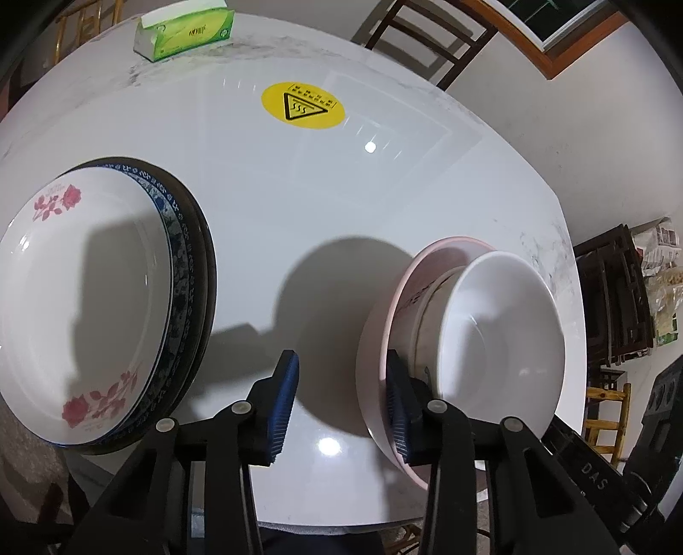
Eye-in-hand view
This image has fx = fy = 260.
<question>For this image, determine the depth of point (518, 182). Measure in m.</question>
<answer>~0.416 metres</answer>
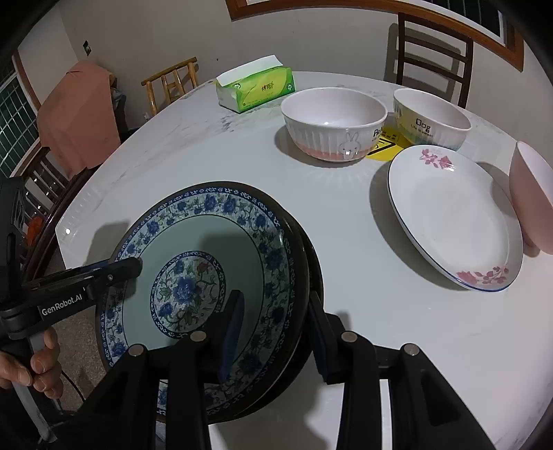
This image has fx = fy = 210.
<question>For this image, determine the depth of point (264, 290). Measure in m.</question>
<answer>~0.132 metres</answer>
